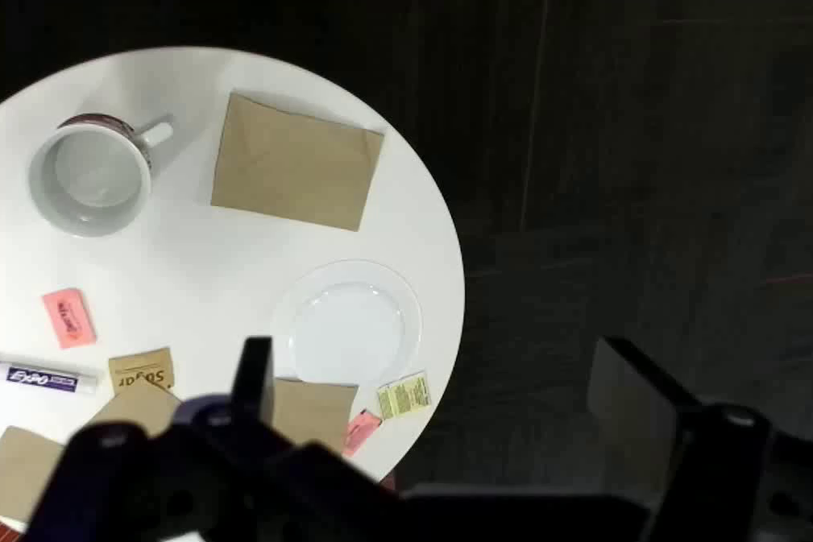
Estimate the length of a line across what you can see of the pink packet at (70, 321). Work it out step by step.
True span: about 6.3 cm
Edge pixels: (59, 289), (79, 346)
Span in pixels = sqrt((79 - 59)^2 + (346 - 289)^2) = 60 px
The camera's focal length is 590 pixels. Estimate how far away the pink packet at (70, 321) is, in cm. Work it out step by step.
Depth = focal length * true span / span in pixels = 590 * 6.3 / 60 = 62.0 cm
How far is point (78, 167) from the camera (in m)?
0.534
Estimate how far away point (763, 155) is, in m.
1.469
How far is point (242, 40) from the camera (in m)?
1.117
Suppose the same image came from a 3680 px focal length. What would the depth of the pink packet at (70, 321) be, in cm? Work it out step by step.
Depth = focal length * true span / span in pixels = 3680 * 6.3 / 60 = 386.4 cm
